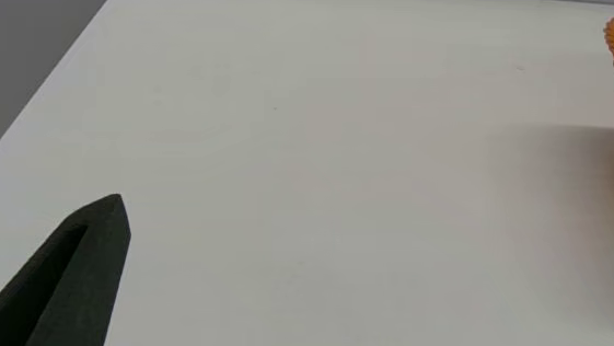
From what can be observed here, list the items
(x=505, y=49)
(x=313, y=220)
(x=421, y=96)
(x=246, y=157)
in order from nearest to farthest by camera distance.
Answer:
(x=313, y=220)
(x=246, y=157)
(x=421, y=96)
(x=505, y=49)

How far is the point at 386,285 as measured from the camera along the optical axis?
0.393 m

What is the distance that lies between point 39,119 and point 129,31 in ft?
0.469

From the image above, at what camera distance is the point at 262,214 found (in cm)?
43.9

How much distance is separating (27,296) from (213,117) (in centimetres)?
43.0

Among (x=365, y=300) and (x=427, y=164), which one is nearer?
(x=365, y=300)

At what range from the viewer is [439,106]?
1.809ft

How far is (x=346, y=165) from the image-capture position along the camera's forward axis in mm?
481

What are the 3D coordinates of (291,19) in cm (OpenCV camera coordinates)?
(-1.3, -13.7, 65.8)

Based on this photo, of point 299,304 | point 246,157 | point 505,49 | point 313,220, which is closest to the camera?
point 299,304

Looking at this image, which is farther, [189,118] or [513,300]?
[189,118]

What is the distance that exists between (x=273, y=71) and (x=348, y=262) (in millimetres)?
222

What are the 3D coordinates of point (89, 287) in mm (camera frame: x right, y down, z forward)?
(-31, 16, 102)

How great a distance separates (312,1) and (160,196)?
31.7 cm

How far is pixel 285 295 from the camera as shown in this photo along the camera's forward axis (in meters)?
0.384

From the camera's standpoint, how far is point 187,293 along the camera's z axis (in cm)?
38.1

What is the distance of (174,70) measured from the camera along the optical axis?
0.573 metres

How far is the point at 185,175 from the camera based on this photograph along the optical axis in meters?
0.466

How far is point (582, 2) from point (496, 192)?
1.146 ft

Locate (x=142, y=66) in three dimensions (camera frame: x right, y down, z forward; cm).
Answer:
(-12.8, -8.2, 57.7)

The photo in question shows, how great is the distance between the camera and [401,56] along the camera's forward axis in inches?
24.08

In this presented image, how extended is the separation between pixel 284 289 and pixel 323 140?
148mm

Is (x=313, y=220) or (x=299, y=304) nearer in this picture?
(x=299, y=304)
